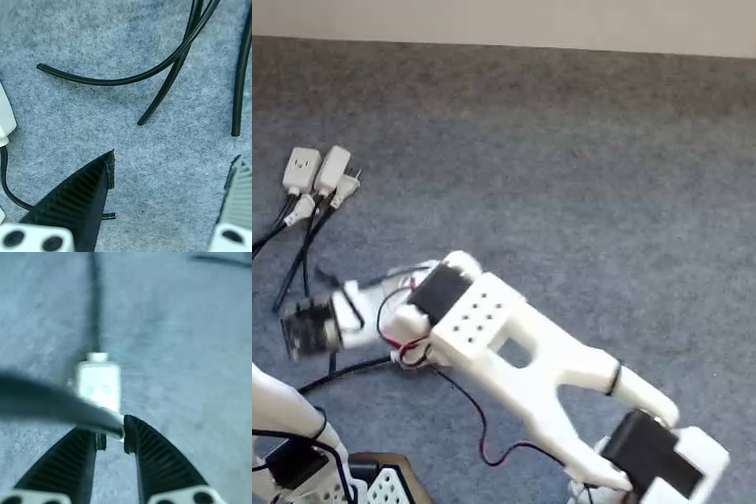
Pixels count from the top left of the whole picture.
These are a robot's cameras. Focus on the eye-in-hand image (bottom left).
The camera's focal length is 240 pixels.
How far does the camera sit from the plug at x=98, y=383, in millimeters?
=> 166 mm.
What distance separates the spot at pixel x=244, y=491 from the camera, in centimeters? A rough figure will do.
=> 25 cm.
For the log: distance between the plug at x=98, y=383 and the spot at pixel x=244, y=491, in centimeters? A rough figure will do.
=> 21 cm.
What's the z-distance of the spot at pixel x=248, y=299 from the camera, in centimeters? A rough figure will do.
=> 19 cm.
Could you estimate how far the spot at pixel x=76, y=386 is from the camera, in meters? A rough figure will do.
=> 0.17 m.
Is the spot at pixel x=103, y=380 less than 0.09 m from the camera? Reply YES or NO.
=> NO.
